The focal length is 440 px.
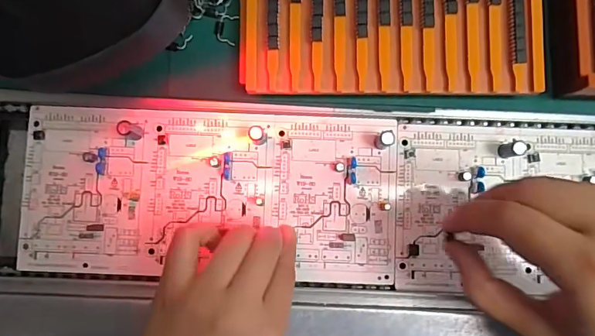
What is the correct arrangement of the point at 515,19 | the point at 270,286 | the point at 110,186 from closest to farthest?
1. the point at 270,286
2. the point at 515,19
3. the point at 110,186

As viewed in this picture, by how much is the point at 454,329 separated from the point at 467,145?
0.402ft

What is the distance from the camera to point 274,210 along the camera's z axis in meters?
0.298

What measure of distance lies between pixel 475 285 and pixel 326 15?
6.85 inches

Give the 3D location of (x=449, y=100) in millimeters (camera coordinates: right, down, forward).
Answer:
(98, -44, 280)

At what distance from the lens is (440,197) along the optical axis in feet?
0.973

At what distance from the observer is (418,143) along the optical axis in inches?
11.84

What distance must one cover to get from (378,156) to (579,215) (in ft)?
0.458

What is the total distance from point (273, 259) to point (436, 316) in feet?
0.385

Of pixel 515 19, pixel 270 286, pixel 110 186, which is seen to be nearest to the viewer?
pixel 270 286

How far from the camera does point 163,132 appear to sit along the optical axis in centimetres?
30.1

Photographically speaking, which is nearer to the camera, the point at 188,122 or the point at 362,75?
the point at 362,75

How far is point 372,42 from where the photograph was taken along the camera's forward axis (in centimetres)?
26.8

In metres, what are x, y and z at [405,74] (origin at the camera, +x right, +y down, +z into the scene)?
(0.066, -0.057, 0.268)

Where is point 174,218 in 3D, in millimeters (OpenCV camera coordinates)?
(-84, 35, 298)

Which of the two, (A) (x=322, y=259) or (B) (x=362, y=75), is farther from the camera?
(A) (x=322, y=259)

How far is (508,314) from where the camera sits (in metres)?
0.198

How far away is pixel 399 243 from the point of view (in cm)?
29.7

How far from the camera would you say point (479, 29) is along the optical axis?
0.882 ft

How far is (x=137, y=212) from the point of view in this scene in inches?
11.68

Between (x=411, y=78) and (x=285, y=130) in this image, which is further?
(x=285, y=130)

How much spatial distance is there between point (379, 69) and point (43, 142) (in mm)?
233

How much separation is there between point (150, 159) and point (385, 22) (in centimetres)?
18.0
